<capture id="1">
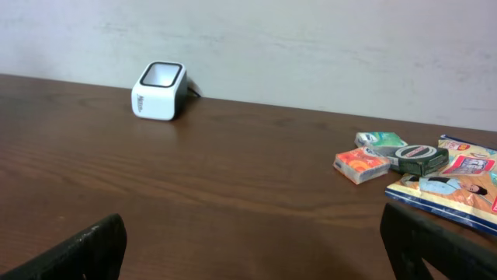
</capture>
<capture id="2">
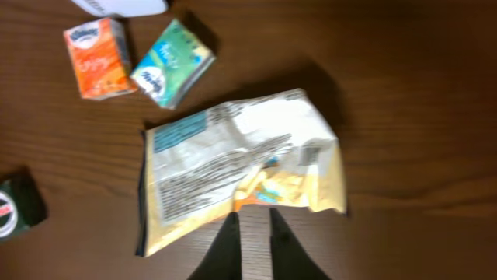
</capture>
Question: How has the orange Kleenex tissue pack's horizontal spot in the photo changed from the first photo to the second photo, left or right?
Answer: left

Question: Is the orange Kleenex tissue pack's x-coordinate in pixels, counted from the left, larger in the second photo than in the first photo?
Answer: no

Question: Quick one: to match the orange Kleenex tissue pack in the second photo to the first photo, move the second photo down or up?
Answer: down

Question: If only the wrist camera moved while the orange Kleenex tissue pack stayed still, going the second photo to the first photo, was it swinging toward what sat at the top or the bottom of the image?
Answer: the top

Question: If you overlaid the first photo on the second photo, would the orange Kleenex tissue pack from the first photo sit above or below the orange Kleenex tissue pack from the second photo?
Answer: below

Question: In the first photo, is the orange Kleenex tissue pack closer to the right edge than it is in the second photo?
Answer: yes

